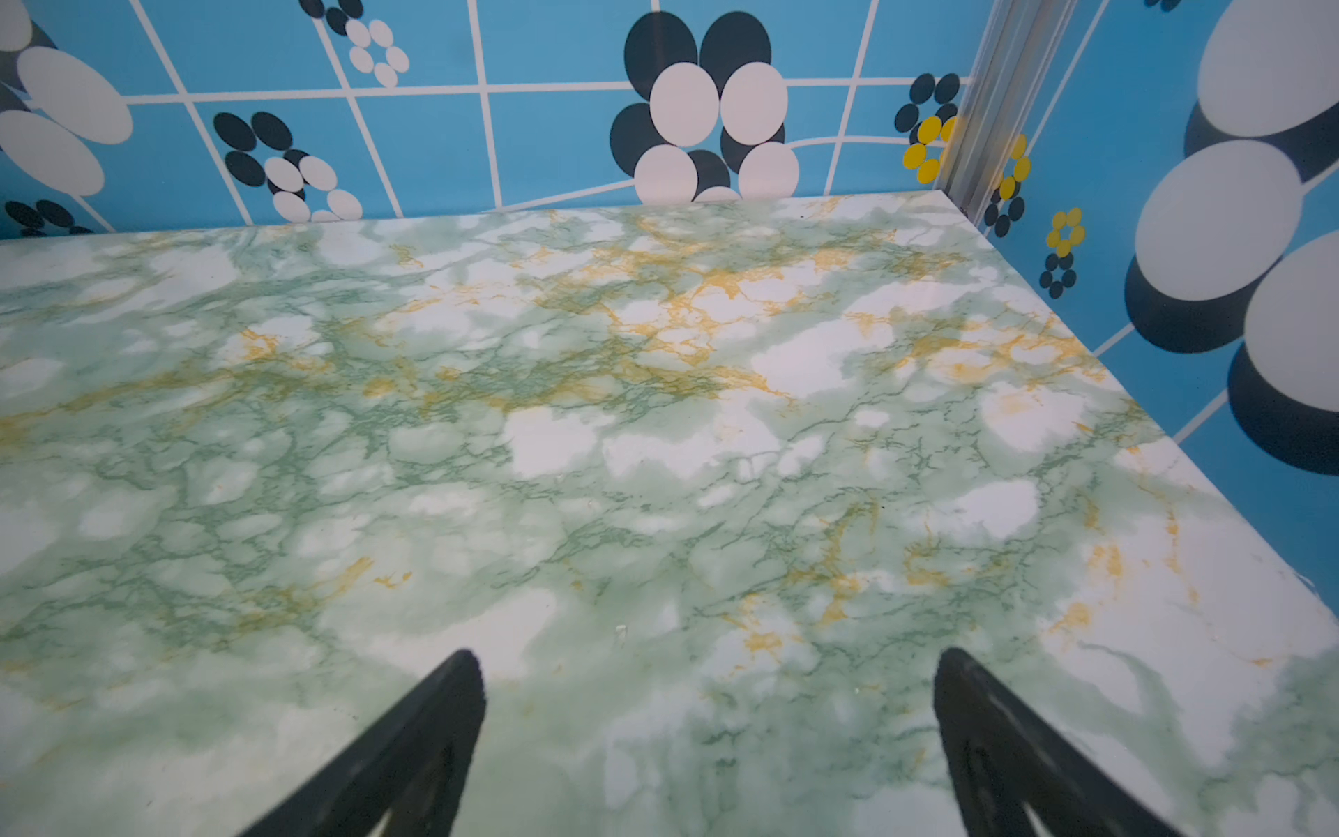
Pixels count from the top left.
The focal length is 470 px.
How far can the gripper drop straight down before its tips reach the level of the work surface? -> 8cm
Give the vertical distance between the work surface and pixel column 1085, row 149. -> 5cm
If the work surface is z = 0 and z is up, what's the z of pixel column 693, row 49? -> 9cm
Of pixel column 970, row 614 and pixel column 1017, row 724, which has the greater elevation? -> pixel column 1017, row 724
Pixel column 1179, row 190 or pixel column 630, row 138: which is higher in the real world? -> pixel column 1179, row 190
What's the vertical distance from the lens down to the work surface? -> 18cm
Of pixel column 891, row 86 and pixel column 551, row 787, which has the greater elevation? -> pixel column 891, row 86
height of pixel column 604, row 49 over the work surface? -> 9cm
